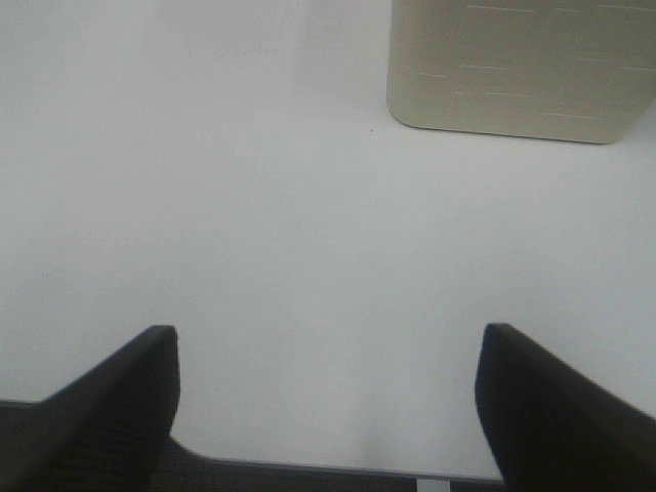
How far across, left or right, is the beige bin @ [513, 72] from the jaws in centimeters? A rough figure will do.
Right 15 cm.

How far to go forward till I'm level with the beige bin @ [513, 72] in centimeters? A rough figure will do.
30 cm.

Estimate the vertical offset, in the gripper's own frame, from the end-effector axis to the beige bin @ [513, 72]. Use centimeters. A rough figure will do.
Up 4 cm.

